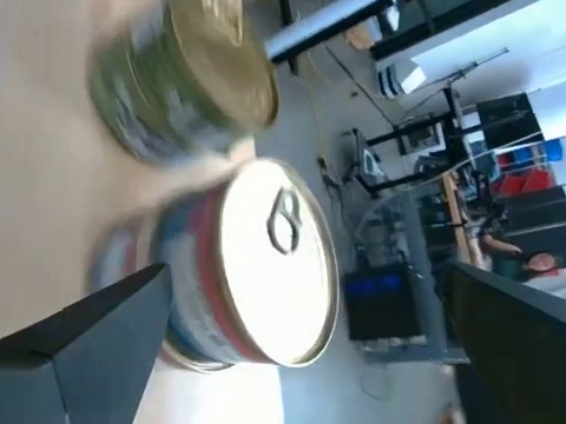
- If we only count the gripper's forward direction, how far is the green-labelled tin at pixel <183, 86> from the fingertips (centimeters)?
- Only counting the approach direction, the green-labelled tin at pixel <183, 86> is forward of the fingertip plane by 9.1 cm.
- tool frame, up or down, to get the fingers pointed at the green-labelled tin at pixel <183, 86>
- In the end effector's frame, pointing straight at the green-labelled tin at pixel <183, 86> requires the gripper to move up.
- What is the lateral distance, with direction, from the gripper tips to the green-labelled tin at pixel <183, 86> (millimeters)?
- The side offset from the fingertips to the green-labelled tin at pixel <183, 86> works out to 54 mm to the left.
